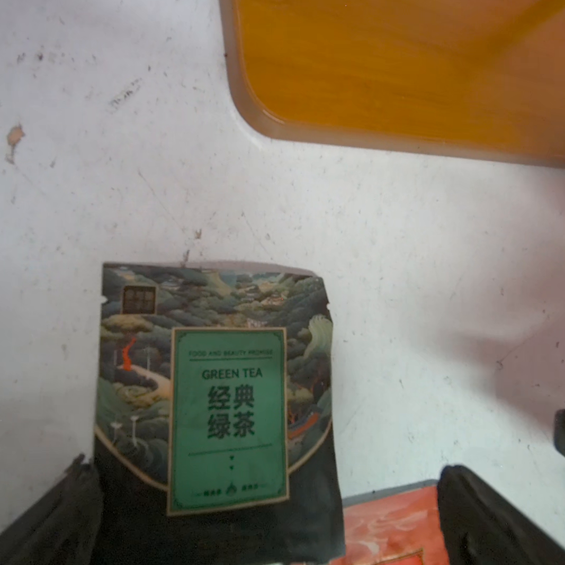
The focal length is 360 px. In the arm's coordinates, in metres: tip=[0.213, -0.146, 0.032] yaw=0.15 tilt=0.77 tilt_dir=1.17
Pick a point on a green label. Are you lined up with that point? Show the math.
Green label: at (225, 418)
Spot straight below the gripper: (243, 467)
Offset right in the image ≈ -0.006 m
Offset up in the image ≈ 0.014 m
Image right, in the arm's axes = (cos(yaw), sin(yaw)) = (cos(0.15), sin(0.15)) = (0.989, 0.149)
Image up, in the arm's axes = (-sin(yaw), cos(yaw)) = (-0.149, 0.989)
Move = offset right * image right + offset up * image up = -0.006 * (0.989, 0.149) + 0.014 * (-0.149, 0.989) = (-0.008, 0.013) m
New position = tip + move = (0.213, -0.146) + (-0.008, 0.013) = (0.205, -0.133) m
Distance to move = sqrt((-0.008)^2 + 0.013^2) = 0.015 m
Lined up (within 0.02 m)? 0.015 < 0.02, so yes
